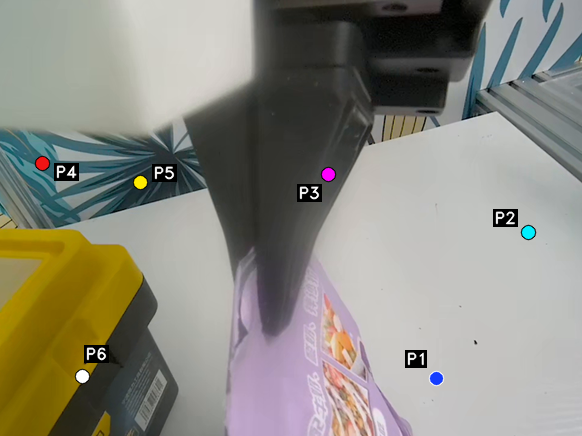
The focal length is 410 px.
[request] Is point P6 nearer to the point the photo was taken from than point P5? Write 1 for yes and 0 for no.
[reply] 1
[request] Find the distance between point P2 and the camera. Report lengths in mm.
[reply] about 440 millimeters
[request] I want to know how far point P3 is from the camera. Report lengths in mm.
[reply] about 119 millimeters
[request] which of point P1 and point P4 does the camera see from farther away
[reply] point P4
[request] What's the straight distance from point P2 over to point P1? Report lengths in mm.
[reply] about 186 millimeters
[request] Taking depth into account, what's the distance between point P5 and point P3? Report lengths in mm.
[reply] about 597 millimeters
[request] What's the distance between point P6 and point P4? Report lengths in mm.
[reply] about 504 millimeters
